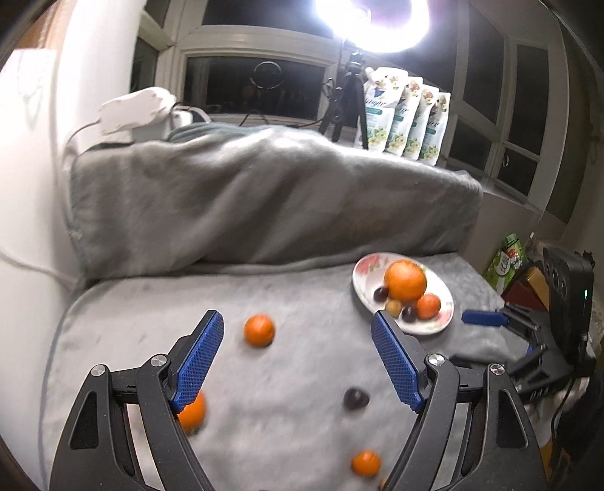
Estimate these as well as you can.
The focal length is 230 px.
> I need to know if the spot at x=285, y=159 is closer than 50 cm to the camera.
Yep
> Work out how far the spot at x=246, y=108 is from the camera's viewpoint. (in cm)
89.6
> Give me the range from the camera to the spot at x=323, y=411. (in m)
0.194
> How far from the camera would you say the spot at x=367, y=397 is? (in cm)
19.7
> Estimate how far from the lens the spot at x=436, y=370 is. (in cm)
6.5
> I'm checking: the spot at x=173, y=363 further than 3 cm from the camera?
Yep
